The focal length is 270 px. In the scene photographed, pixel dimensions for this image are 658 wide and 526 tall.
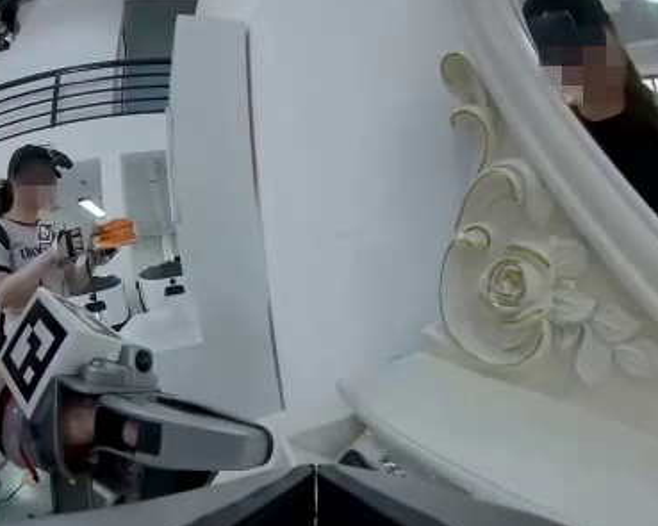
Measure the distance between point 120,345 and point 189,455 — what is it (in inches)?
4.10

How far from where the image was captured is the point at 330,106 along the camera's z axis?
0.506 m

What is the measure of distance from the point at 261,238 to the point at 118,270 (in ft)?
7.342

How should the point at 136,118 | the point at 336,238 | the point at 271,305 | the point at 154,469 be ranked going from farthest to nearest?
1. the point at 136,118
2. the point at 271,305
3. the point at 336,238
4. the point at 154,469

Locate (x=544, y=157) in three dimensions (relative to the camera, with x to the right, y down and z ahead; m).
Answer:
(0.164, -0.089, 0.180)

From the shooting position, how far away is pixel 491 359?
0.751ft

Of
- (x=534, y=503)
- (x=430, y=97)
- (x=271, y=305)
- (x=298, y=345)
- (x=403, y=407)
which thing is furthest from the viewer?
(x=271, y=305)

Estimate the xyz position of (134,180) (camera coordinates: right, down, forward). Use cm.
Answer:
(-211.5, -100.4, 264.7)

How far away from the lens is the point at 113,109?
7.963ft

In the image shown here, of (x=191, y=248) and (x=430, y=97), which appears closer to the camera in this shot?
(x=430, y=97)

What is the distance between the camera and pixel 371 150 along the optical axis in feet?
1.406

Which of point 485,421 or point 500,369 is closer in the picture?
point 485,421

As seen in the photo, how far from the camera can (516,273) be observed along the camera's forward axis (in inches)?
7.90

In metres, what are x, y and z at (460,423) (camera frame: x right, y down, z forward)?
(0.103, 0.118, 0.170)

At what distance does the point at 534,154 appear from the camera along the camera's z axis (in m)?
0.188

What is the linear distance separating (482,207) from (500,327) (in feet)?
0.367

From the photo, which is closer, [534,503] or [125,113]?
[534,503]

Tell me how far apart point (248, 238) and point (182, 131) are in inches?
15.63

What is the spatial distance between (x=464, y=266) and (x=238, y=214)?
2.434ft

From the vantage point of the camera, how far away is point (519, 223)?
0.696 ft

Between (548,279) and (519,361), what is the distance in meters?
0.078

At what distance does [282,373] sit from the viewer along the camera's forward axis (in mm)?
887

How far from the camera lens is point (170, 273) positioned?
187.1 centimetres
